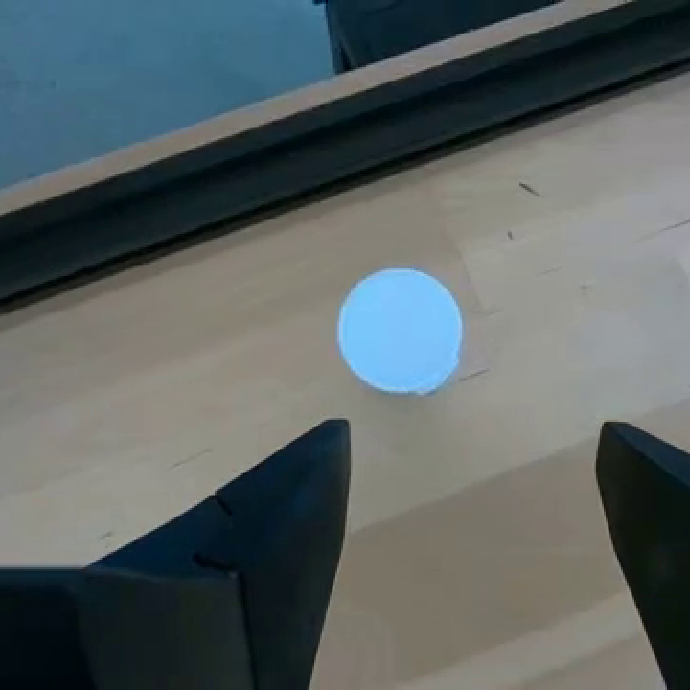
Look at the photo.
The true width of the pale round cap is 1.0 inches.
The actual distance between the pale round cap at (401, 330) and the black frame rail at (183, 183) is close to 3.6 inches.
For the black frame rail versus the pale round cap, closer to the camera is the pale round cap.
